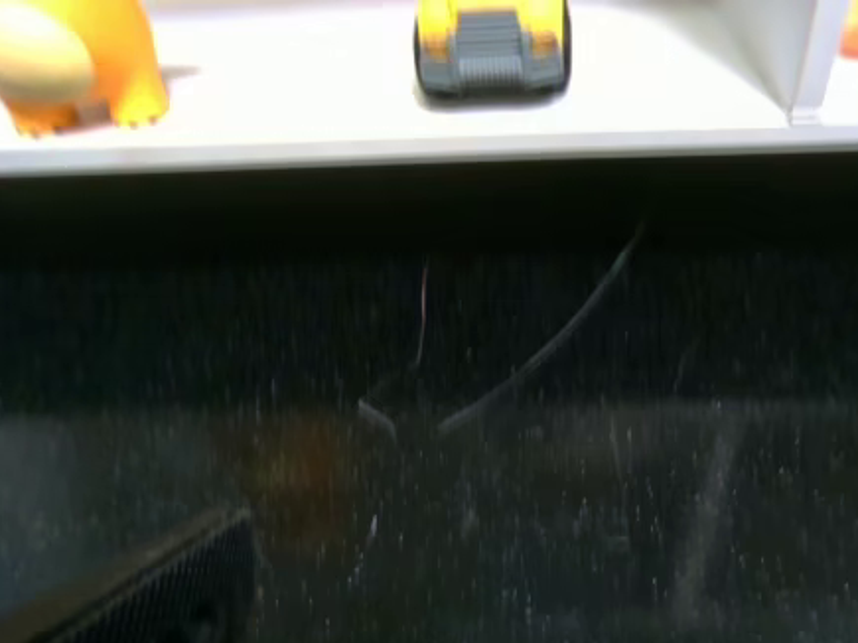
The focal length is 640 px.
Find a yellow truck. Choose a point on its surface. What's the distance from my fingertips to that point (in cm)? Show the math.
Where the fingertips would meet: at (528, 593), depth ≈ 9.6 cm
Yellow truck: at (490, 42), depth ≈ 25.2 cm
Ahead = object depth - fingertip depth = 25.2 - 9.6 = 15.6 cm
Right of the fingertips ≈ -1.5 cm
Down from the fingertips ≈ -16.0 cm
Distance = √(ahead² + right² + down²) = √(15.6² + (-1.5)² + (-16.0)²) = 22.4 cm
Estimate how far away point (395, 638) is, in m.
0.20
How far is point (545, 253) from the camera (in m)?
0.35
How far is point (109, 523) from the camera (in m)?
0.24
